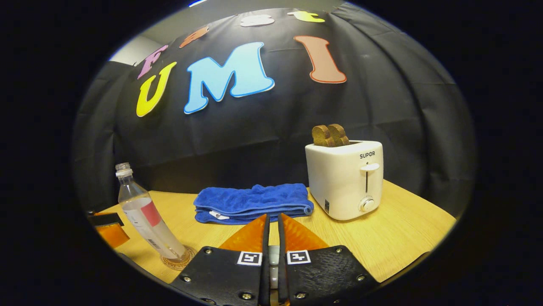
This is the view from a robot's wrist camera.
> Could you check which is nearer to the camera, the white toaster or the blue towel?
the white toaster
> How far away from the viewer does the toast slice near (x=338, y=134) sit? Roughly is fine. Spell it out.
two hundred seventy-eight millimetres
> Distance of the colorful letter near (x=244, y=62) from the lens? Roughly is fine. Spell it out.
three hundred eighty-nine millimetres
